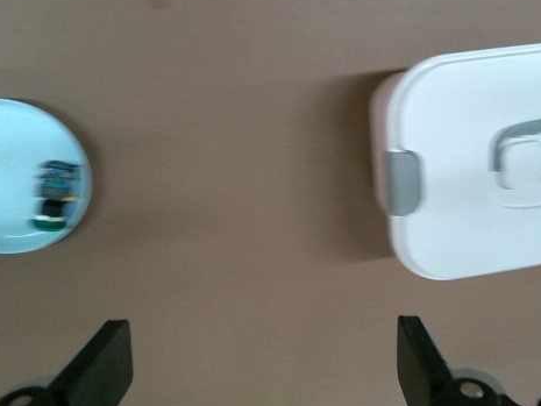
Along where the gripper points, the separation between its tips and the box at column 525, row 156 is 297 millimetres.
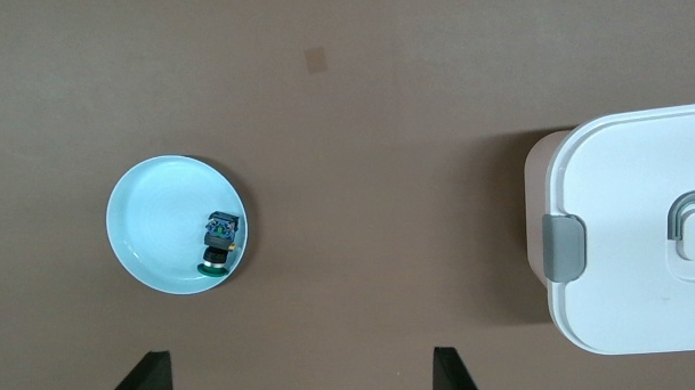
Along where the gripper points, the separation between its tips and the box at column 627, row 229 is 242 millimetres.
